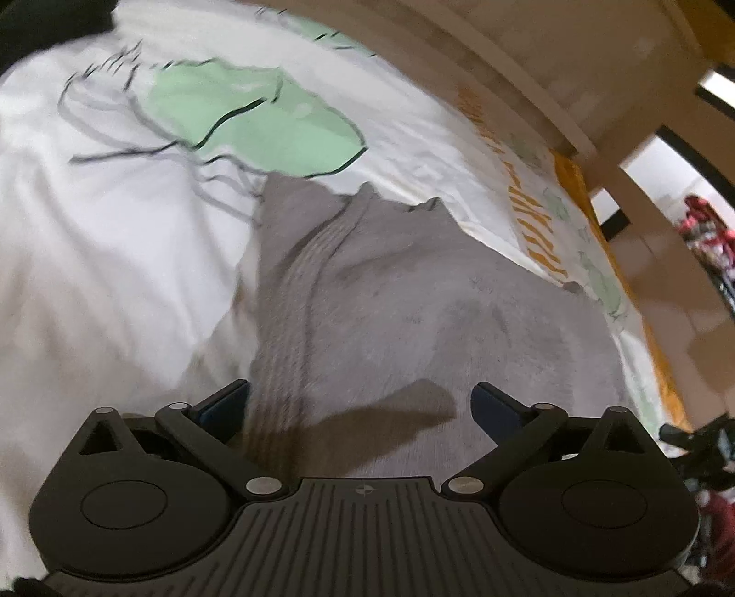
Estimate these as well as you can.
### Find the distance between the point at 336,119 and the camera.
roughly 32.1 cm

### What's the camera depth reading for the bed at 115,276?
roughly 11.0 cm

